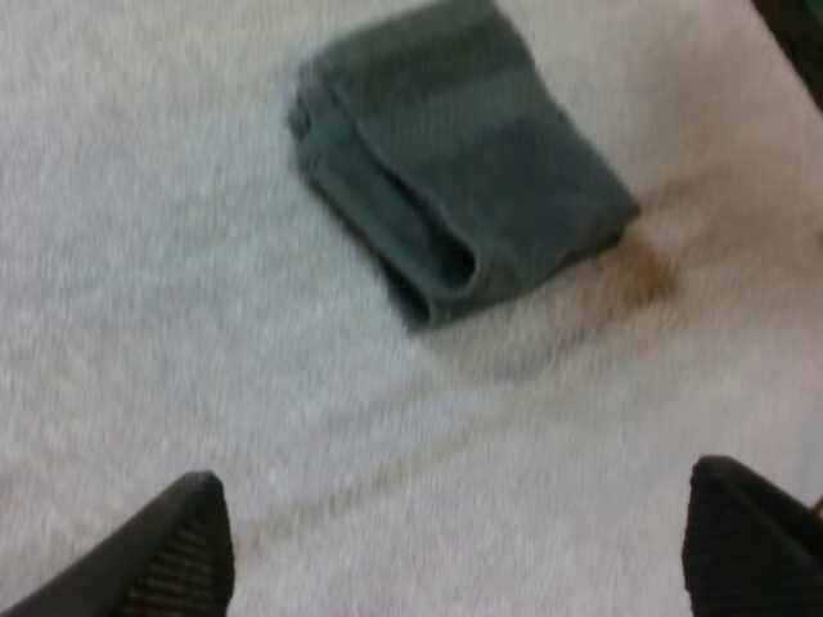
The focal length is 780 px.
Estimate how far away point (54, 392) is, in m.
0.294
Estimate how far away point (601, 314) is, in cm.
42.6
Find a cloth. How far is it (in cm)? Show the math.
Pixel: (432, 135)
Edge pixels: (361, 32), (536, 284)
Span in the image = √((536 - 361)² + (284 - 32)²) = 307 px
Real span ≈ 15.7 cm
Depth = focal length × real span / span in the image = 780 × 15.7 / 307 = 39.9 cm
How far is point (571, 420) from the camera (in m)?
0.392
